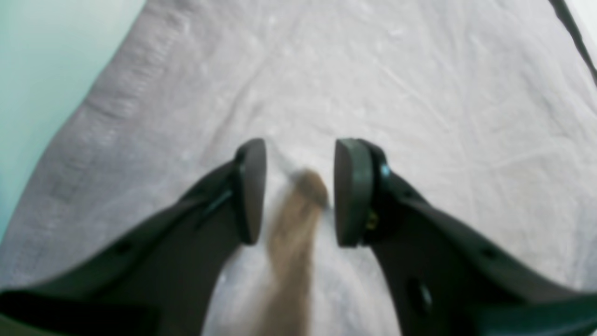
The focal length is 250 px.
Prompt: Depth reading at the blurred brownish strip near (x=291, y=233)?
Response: About 14.7 cm.

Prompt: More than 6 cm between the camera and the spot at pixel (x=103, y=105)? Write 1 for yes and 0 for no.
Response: 1

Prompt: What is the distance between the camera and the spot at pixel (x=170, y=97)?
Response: Roughly 12.8 cm.

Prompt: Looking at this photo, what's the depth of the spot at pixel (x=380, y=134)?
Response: About 16.8 cm from the camera.

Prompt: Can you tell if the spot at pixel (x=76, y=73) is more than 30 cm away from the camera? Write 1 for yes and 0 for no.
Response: 0

